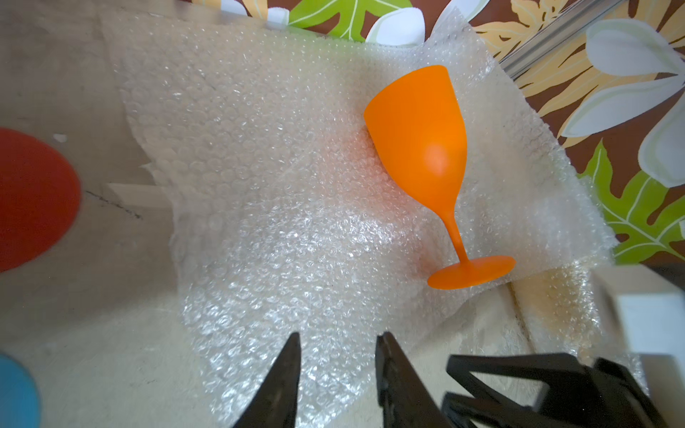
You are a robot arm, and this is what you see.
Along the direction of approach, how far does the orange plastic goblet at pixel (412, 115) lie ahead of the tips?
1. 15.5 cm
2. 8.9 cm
1
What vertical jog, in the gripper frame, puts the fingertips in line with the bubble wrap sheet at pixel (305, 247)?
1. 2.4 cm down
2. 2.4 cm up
1
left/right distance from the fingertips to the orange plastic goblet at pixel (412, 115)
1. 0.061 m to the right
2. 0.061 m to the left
1
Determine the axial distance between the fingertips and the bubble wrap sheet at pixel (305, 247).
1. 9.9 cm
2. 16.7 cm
1
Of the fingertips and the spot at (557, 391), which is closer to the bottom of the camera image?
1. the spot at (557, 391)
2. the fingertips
1
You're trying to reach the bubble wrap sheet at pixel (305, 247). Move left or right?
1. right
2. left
2
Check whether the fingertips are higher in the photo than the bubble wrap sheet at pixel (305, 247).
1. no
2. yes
1
